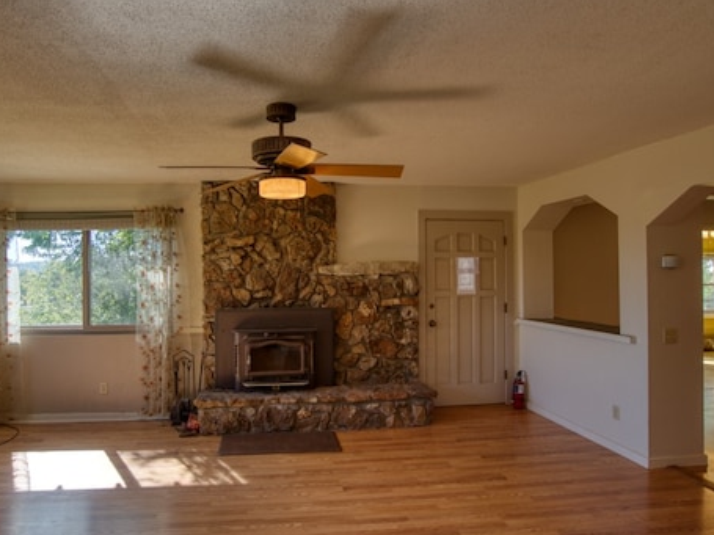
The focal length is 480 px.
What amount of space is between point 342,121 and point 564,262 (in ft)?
13.3

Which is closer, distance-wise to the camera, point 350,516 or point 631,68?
point 631,68

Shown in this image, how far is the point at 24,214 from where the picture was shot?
4626 millimetres

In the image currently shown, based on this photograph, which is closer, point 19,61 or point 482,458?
point 19,61

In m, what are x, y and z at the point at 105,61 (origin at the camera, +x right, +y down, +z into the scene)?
(-1.13, -0.92, 2.07)

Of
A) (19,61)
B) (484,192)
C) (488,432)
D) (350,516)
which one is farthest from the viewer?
(484,192)

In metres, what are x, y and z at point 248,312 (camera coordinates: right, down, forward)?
(-1.13, 0.47, 4.86)

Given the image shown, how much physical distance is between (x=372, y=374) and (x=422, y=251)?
1467 millimetres

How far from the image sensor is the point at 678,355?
396 centimetres

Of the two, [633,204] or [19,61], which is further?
[633,204]

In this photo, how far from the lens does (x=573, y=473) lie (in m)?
3.76

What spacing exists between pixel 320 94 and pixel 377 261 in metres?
2.90

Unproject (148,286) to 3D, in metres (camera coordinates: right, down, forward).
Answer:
(-2.15, 0.19, 4.74)

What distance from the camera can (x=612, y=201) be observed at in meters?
4.32

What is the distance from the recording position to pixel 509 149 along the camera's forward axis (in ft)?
13.0

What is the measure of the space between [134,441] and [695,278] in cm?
482

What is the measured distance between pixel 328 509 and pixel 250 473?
0.80 m

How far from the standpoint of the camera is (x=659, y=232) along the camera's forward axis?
3963 mm

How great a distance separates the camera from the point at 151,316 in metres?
4.71

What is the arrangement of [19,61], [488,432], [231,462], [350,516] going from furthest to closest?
[488,432]
[231,462]
[350,516]
[19,61]

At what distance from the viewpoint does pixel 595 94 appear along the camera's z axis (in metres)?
2.78

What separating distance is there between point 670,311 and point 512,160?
168 cm

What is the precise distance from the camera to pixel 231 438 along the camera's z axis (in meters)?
4.23
